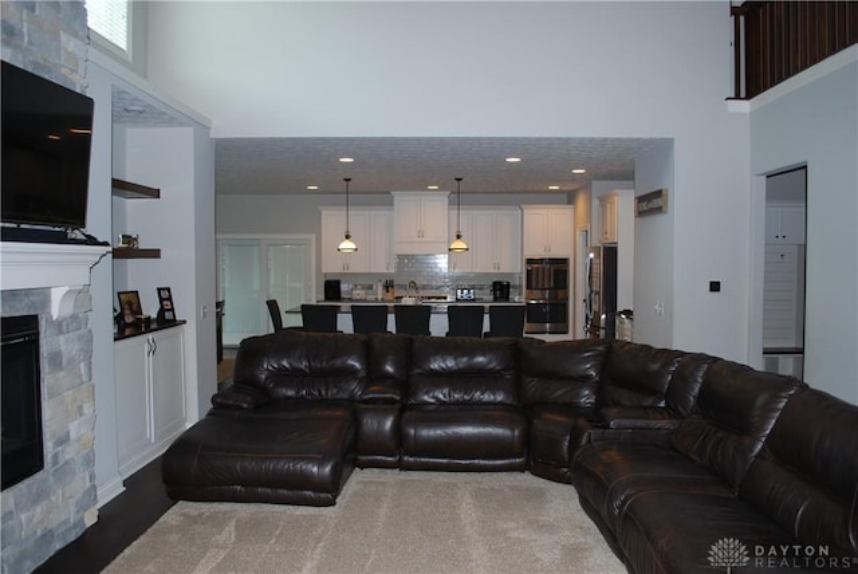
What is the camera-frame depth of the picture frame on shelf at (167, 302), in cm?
523.4
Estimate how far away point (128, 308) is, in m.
4.996
